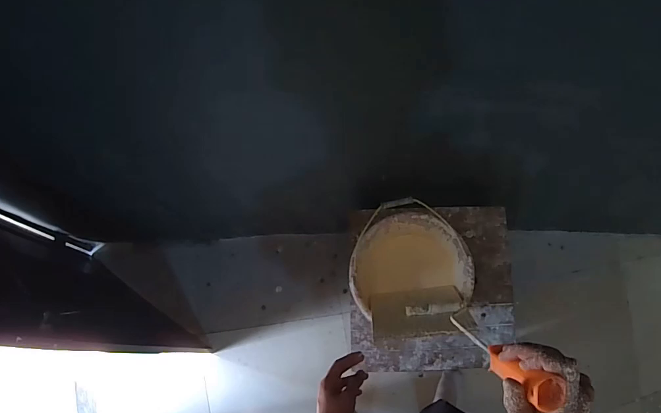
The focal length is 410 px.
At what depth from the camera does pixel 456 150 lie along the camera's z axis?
37.18 inches

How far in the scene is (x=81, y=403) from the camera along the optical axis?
1465 millimetres

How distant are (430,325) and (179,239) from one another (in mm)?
1240

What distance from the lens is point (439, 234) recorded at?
96.0 centimetres

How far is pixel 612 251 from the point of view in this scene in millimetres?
1452

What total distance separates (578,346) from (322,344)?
3.358 feet

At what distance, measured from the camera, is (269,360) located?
4.651ft

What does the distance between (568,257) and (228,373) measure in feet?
4.755

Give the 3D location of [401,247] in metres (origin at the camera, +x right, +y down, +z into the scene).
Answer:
(0.167, 0.096, 0.951)

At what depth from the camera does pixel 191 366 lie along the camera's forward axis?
1.464m

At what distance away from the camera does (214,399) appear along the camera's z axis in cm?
140.5

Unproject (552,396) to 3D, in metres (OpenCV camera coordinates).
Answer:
(0.166, 0.137, 0.245)

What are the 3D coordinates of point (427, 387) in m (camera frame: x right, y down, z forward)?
(0.348, 0.646, 1.325)

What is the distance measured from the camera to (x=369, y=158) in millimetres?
1068

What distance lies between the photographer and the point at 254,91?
3.295 feet

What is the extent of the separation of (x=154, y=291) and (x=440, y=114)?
1.389 metres
